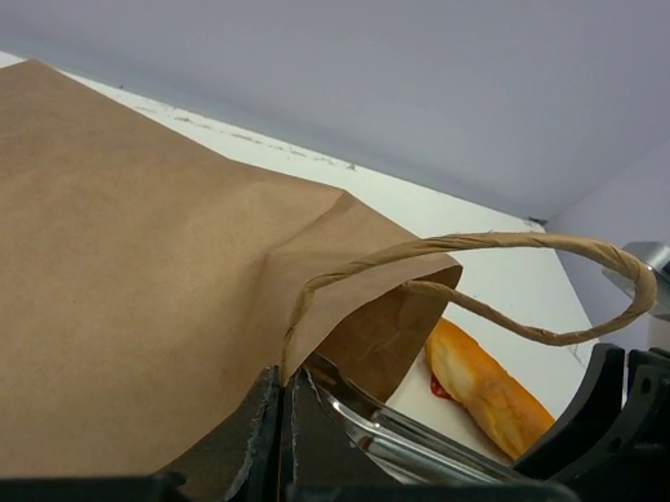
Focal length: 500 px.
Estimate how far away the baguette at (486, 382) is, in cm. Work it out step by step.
True size ≈ 5.6 cm
Opposite edges: (463, 406), (501, 367)
Apparent size = √((501 - 463)² + (406 - 367)²) = 54 px
Depth = focal length · true size / apparent size = 500 · 5.6 / 54 = 51.9 cm
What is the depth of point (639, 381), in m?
0.25
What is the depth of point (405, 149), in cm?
72.7
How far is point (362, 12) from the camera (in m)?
0.53
